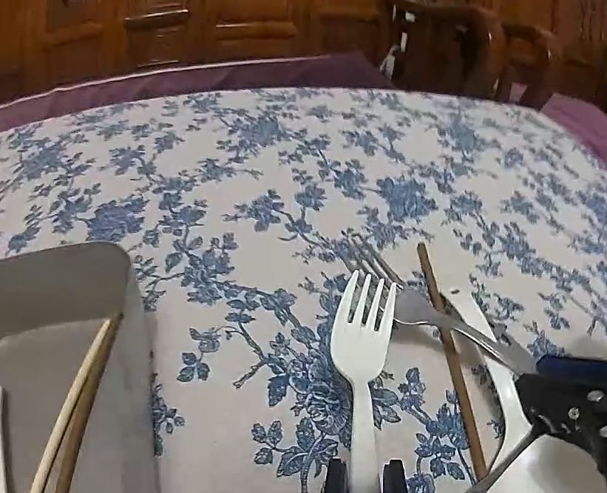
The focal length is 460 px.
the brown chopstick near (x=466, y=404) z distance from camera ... 21.1 centimeters
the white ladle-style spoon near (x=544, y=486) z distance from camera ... 17.0 centimeters
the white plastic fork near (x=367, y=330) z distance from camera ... 22.2 centimeters
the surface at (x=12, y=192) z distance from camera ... 36.6 centimeters
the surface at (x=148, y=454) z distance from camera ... 17.7 centimeters
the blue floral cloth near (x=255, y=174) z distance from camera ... 38.3 centimeters
